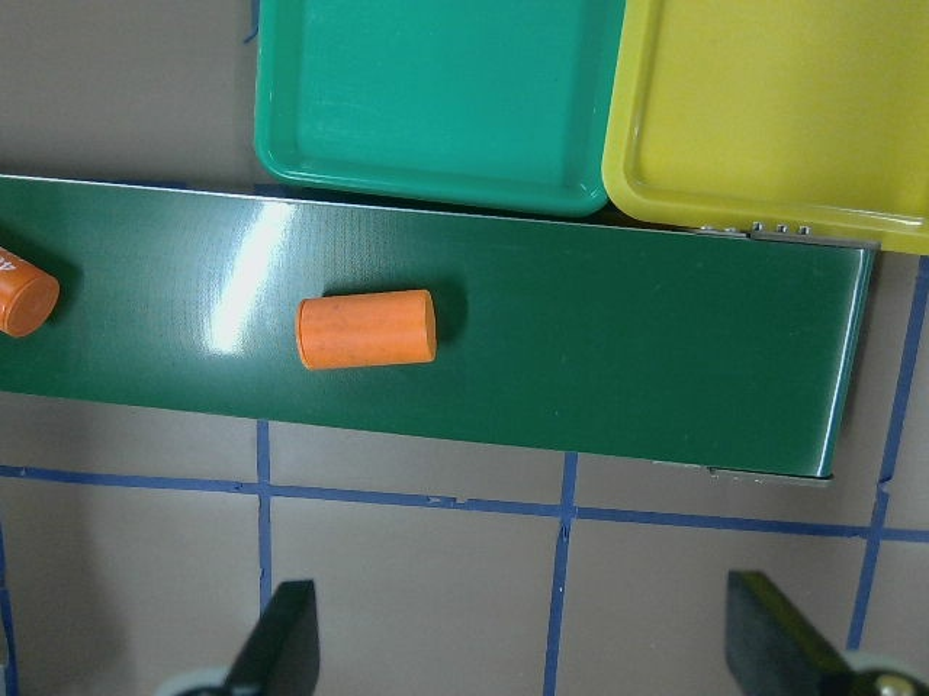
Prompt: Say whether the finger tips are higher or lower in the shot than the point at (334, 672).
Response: Higher

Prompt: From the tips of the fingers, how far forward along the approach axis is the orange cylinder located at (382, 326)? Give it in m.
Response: Approximately 0.258m

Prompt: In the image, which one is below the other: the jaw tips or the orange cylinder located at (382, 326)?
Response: The jaw tips

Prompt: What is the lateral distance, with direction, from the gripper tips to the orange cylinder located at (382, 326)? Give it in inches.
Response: Left by 2.5in

